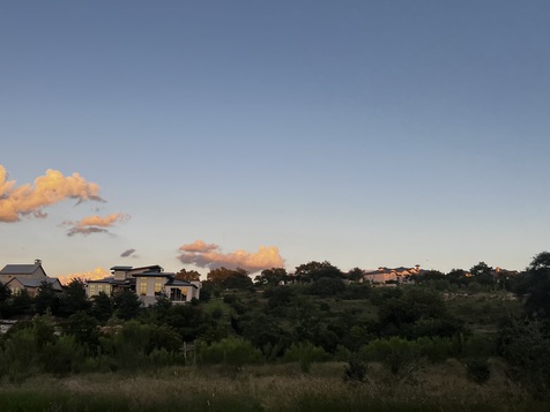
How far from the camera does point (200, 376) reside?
68.8 ft

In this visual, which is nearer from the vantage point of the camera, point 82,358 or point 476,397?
point 476,397

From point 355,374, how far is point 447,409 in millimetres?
6917

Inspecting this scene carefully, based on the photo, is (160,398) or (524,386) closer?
(524,386)

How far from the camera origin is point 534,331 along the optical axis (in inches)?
440

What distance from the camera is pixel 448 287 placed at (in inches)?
3050

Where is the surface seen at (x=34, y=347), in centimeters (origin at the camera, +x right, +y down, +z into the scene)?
(-1153, 682, 2416)

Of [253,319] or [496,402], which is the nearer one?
[496,402]

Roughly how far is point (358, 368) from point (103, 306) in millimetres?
46256

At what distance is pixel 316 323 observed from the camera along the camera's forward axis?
129 ft

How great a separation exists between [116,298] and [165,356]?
36.0 m

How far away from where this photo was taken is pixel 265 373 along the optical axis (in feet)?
76.6

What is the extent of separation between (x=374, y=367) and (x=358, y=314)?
34384mm

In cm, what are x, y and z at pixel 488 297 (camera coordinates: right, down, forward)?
(2504, 1086, 6249)

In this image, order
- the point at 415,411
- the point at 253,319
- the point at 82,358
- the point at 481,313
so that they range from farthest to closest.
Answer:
the point at 481,313
the point at 253,319
the point at 82,358
the point at 415,411

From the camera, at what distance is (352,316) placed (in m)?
47.7

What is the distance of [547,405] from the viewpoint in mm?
8980

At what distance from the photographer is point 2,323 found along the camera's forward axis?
164 feet

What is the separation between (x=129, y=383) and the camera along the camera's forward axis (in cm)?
1656

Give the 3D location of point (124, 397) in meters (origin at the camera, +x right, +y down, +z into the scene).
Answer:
(-3.86, 4.92, 12.97)

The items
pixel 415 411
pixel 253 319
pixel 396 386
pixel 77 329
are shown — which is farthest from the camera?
pixel 253 319

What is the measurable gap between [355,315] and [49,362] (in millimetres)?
31952

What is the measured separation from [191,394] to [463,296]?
60.3 metres
